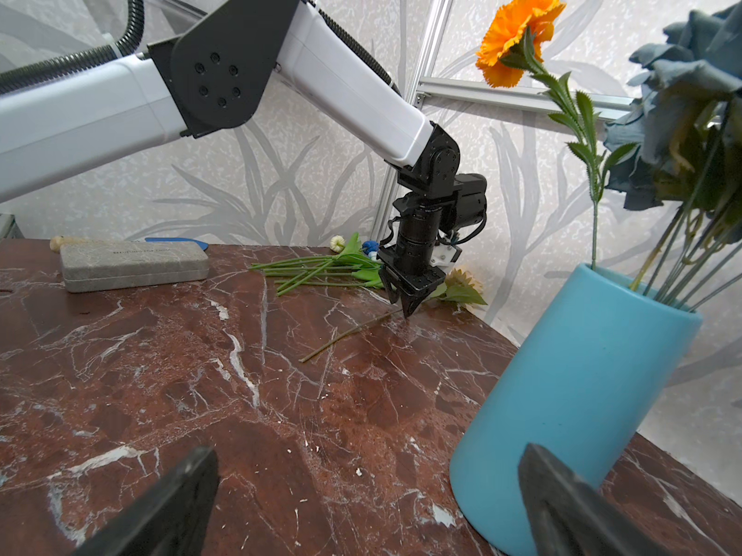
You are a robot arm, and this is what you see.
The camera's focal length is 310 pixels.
Would the tall blue vase at x=576, y=392 be cut away before the middle if you cropped the photo bit by bit from its right side? -> Yes
Does a rightward nudge carry the grey case at x=99, y=265 away from the centre or toward the centre of the image? -> Toward the centre
If the tall blue vase at x=576, y=392 were moved to the opposite side of the gripper, would it then be to the right of the gripper from the camera's view? -> No
